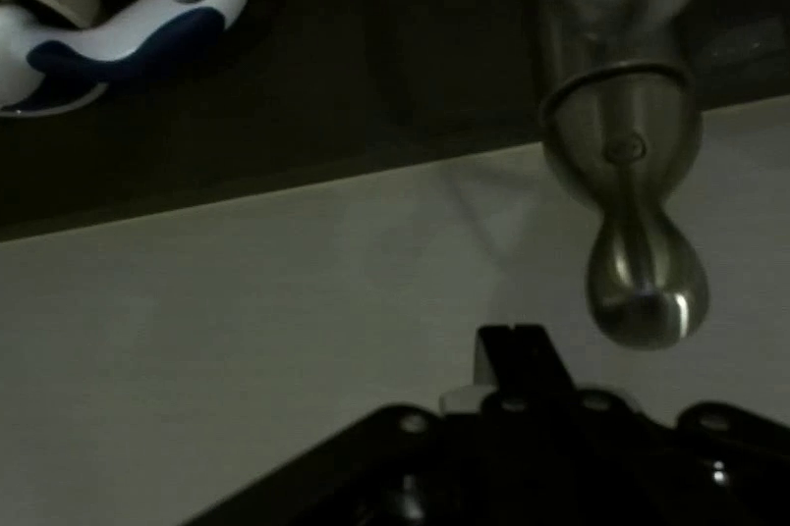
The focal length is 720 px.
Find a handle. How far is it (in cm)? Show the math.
Location: (169, 27)
Edges: (130, 5), (155, 66)
Apparent size = sqrt((155 - 130)**2 + (66 - 5)**2) = 66 px
Actual size ~ 2.9 cm
Distance from the camera = focal length * actual size / apparent size = 720 * 2.9 / 66 = 31.6 cm
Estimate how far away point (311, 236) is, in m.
0.382
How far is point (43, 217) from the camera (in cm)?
42.4
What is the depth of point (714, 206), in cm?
32.6
